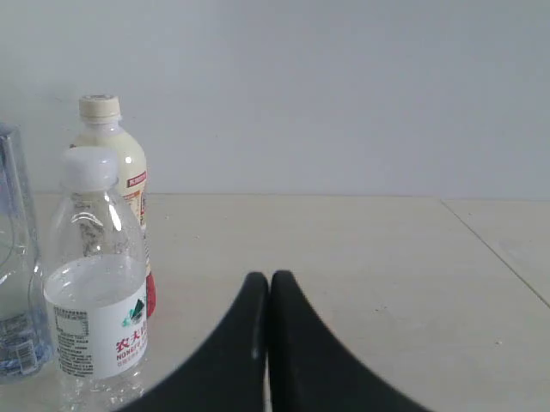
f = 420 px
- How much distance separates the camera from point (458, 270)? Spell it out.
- five hundred eighteen millimetres
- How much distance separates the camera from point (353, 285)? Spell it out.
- four hundred seventy-eight millimetres
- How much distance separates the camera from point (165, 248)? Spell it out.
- five hundred thirty-three millimetres
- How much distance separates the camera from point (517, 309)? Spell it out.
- four hundred fifty-five millimetres
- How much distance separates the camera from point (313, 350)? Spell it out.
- seventy-eight millimetres
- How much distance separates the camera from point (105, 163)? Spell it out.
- two hundred fifty-two millimetres
